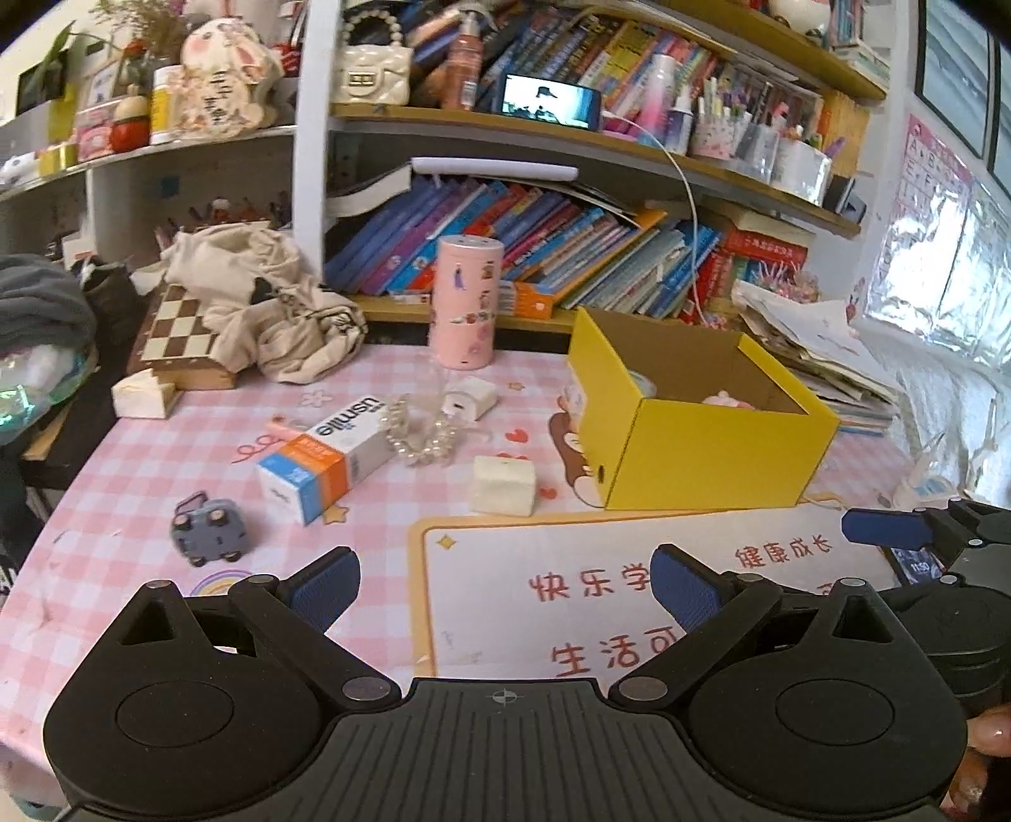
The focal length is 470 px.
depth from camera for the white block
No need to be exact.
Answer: Maybe 38 cm.
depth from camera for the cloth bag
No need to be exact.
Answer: Maybe 49 cm.
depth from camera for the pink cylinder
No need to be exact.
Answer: Maybe 55 cm.
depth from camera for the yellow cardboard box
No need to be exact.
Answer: Maybe 39 cm.
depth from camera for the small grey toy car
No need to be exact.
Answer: Maybe 29 cm.
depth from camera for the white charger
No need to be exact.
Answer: Maybe 50 cm.
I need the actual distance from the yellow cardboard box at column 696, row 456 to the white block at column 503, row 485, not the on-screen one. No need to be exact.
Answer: That's roughly 17 cm.
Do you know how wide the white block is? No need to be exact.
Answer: Just about 5 cm.
